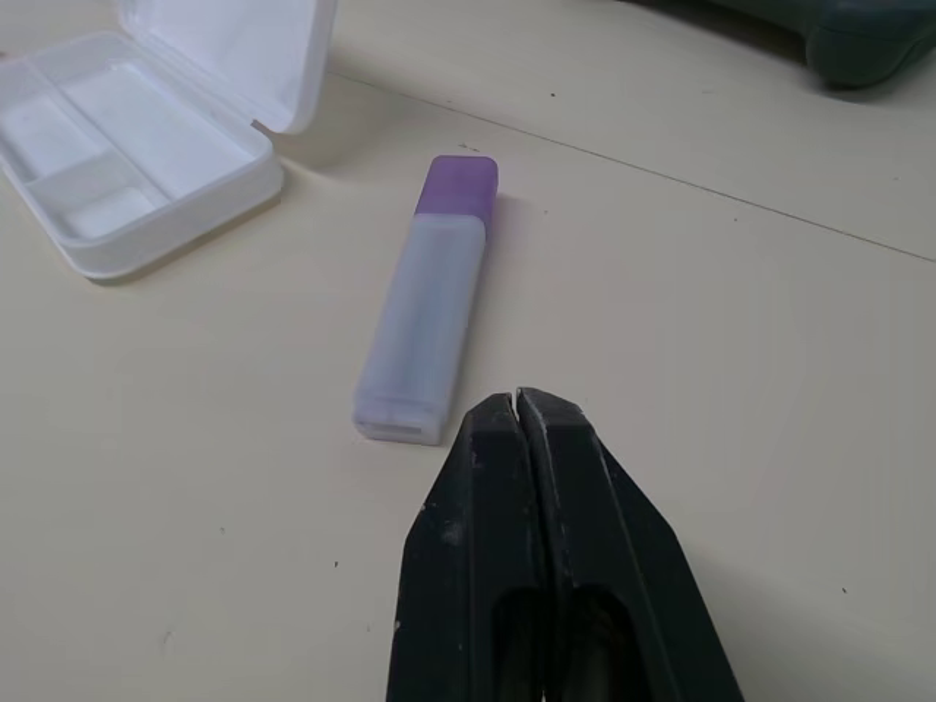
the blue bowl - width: No blue bowl in this image.
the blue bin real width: Not in frame.
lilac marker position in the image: <427, 306>
